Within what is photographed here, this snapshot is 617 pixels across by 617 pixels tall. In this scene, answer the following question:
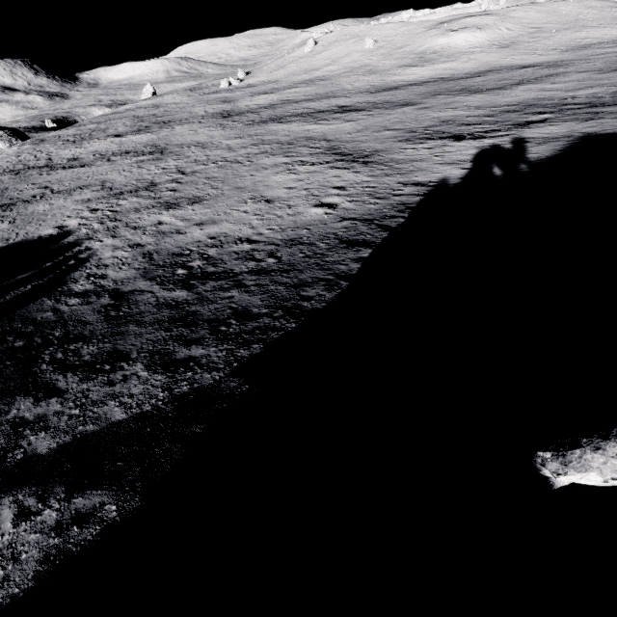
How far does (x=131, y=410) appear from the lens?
26.2ft

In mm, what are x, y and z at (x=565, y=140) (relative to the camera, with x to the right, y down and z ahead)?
(17853, -11690, 21438)

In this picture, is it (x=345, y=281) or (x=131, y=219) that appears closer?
(x=345, y=281)

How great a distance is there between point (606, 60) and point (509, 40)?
30.4 m

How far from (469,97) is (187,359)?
47388mm

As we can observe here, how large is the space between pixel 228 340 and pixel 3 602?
21.0 feet

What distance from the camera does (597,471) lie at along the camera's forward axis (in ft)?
8.42

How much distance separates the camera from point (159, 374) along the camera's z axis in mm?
8898

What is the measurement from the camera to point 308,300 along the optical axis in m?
10.7

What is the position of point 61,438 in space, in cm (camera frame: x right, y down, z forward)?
(-619, 325, 772)

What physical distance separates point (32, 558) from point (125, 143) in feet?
189

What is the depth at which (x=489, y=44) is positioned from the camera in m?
67.8

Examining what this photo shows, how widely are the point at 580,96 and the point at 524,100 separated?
4.85 m

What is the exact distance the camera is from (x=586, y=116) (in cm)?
2545

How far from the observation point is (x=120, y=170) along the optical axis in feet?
113

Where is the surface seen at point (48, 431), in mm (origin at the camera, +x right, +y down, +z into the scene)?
(-6738, 3188, 8000)

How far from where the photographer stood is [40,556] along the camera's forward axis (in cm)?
510

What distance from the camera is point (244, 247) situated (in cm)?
1619

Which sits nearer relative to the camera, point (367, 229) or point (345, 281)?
point (345, 281)

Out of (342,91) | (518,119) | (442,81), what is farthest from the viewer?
(342,91)

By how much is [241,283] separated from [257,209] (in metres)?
9.04

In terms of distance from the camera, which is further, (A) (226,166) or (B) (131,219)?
(A) (226,166)

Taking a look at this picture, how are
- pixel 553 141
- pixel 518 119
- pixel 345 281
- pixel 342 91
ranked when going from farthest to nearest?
pixel 342 91, pixel 518 119, pixel 553 141, pixel 345 281
